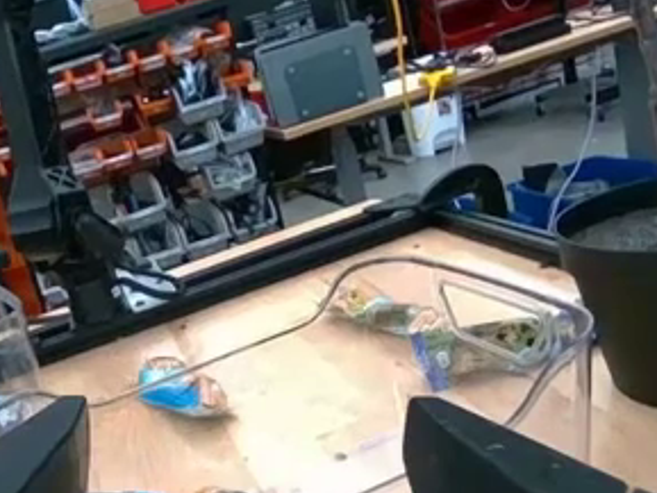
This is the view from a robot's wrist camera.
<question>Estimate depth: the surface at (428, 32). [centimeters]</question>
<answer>520.4 cm</answer>
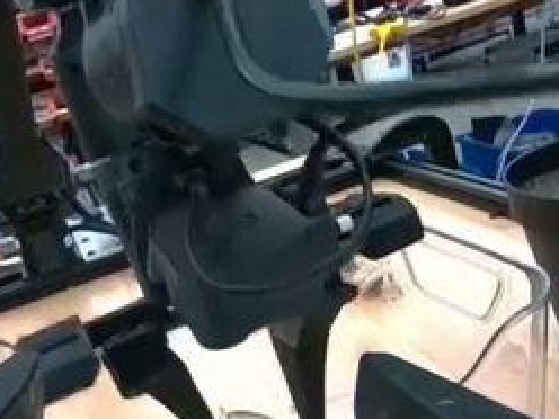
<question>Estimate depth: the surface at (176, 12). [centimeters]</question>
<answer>21.5 cm</answer>
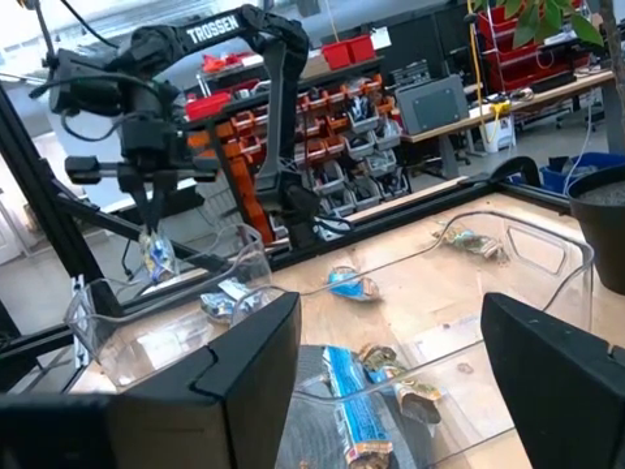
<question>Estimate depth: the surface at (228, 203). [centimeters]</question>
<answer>288.7 cm</answer>
